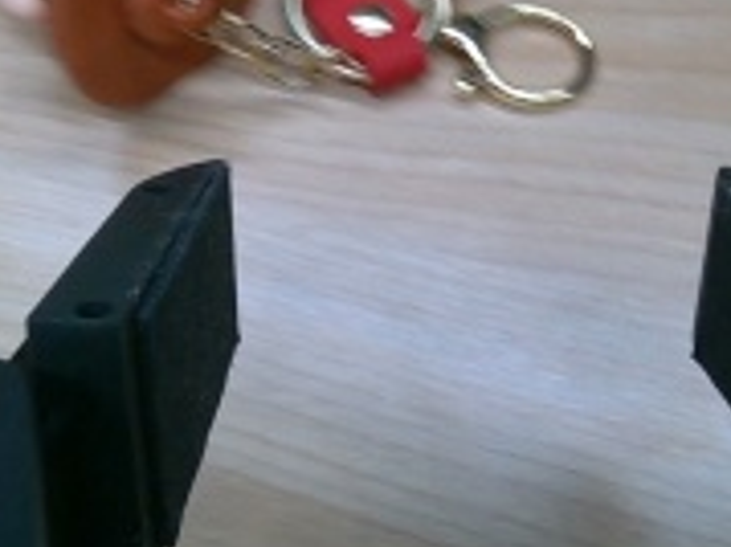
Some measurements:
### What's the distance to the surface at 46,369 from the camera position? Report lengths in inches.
2.7

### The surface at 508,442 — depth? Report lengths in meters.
0.130

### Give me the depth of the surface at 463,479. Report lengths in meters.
0.128

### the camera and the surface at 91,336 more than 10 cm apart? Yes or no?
No

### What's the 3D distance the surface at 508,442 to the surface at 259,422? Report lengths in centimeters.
3.6

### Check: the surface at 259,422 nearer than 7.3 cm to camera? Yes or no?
No

